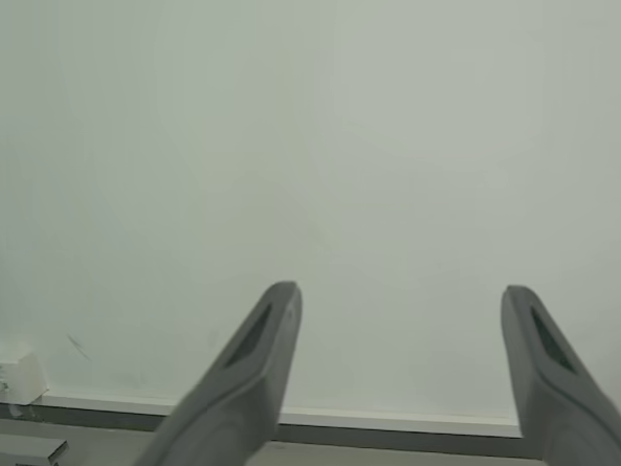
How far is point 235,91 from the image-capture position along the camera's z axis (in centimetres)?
71.0

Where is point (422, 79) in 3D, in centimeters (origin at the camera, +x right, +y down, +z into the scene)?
(13.4, -18.6, 61.8)

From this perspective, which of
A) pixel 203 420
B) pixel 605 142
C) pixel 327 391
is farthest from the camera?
pixel 327 391

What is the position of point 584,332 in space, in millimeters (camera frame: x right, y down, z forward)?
(371, 135, 642)

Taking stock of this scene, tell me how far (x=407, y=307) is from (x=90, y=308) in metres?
0.545

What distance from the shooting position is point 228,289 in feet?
2.698

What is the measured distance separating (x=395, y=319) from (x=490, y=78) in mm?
357

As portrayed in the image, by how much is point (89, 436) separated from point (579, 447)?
1085 millimetres

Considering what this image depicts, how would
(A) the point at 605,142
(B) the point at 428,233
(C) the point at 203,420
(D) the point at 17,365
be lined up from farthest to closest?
1. (D) the point at 17,365
2. (B) the point at 428,233
3. (A) the point at 605,142
4. (C) the point at 203,420

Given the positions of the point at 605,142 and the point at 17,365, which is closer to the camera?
the point at 605,142

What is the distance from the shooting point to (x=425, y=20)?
595 mm

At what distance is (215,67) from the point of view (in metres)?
0.708

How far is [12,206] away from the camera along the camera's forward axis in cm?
91.4

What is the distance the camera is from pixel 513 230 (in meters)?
0.635

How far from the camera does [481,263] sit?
66.4 centimetres

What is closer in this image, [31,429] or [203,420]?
[203,420]

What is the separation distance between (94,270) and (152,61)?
1.180ft

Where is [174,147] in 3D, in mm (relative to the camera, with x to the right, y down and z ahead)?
(-185, -118, 771)

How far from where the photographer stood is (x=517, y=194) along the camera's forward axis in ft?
2.028

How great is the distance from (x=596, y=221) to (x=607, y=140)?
100 millimetres

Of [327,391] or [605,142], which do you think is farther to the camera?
[327,391]

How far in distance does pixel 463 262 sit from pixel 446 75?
24.1 cm

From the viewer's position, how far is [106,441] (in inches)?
38.44
